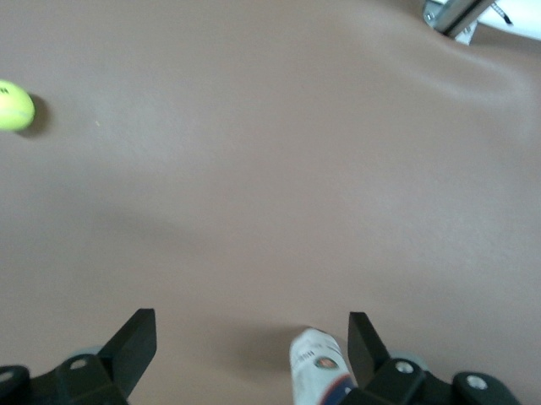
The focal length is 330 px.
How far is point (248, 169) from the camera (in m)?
0.501
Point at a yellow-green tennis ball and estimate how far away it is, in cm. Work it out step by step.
Pixel: (18, 110)
Opposite edges: (17, 85), (17, 130)
Size in the image = 130 - 85 = 45 px
True size ~ 6.3 cm
Distance = focal length * true size / size in the image = 330 * 6.3 / 45 = 46.2 cm
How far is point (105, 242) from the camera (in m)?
0.509
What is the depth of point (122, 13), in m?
0.501
